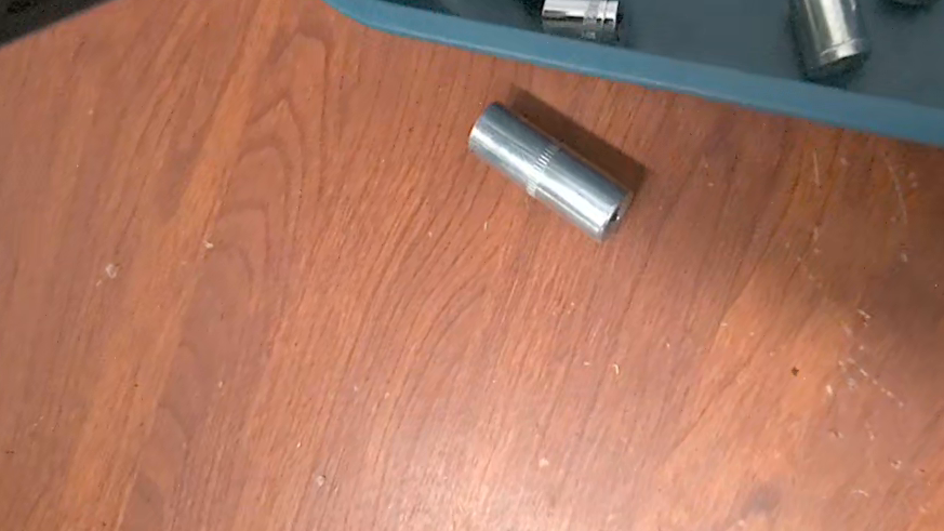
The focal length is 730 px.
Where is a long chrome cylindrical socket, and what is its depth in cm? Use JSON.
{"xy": [518, 151], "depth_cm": 20.4}
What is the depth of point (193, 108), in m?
0.258
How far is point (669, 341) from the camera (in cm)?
20.6
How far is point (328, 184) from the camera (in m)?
0.241
